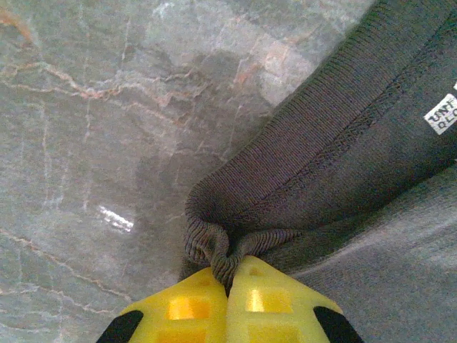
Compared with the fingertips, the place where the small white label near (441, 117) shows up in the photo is higher.
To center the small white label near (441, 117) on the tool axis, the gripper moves 6.5cm to the right and 5.0cm up.
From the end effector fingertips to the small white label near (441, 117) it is 8.3cm.
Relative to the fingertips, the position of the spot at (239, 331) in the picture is lower.
